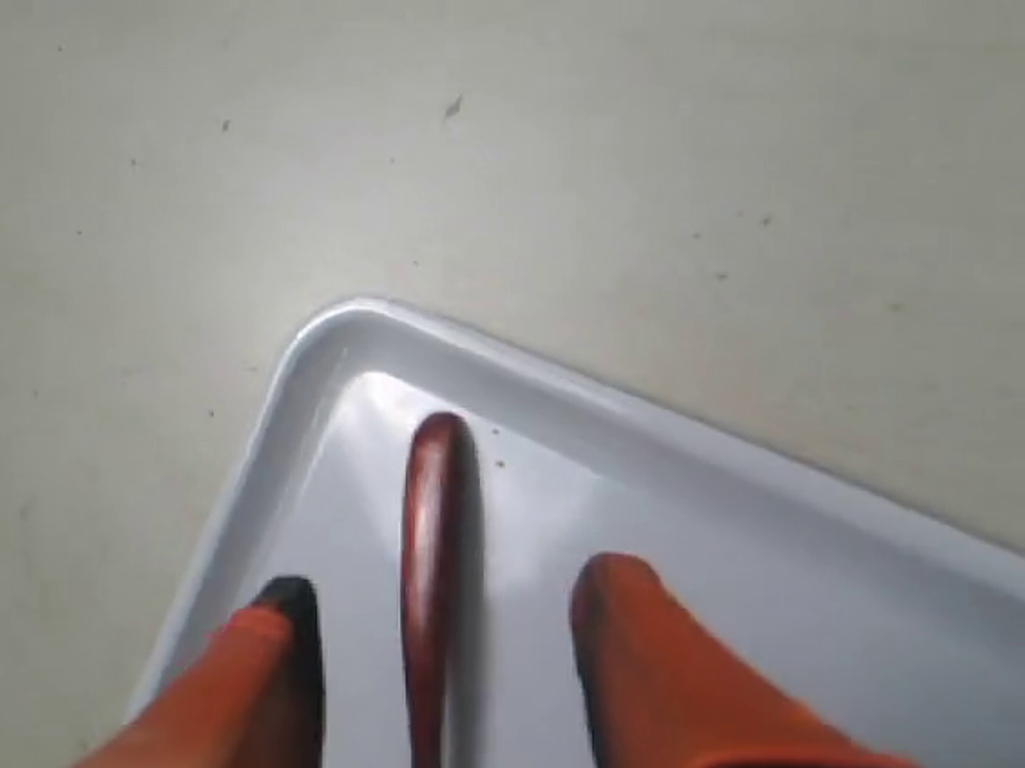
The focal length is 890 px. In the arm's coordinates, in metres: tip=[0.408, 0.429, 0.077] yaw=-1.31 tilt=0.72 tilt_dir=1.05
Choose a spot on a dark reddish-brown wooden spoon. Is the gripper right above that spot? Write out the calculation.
Dark reddish-brown wooden spoon: pixel (431, 524)
Where the gripper would land: (651, 599)
Offset right in the image ≈ -0.047 m
Offset up in the image ≈ 0.015 m
Image right, in the arm's axes = (cos(yaw), sin(yaw)) = (cos(-1.31), sin(-1.31)) = (0.258, -0.966)
Image up, in the arm's axes = (-sin(yaw), cos(yaw)) = (0.966, 0.258)
Move = offset right × image right + offset up × image up = -0.047 × (0.258, -0.966) + 0.015 × (0.966, 0.258) = (0.002, 0.049) m
Target = tip + move = (0.408, 0.429) + (0.002, 0.049) = (0.410, 0.478) m
Length of the move = √(0.002² + 0.049²) = 0.049 m
Lined up (within 0.02 m)? 0.049 ≥ 0.02, so no
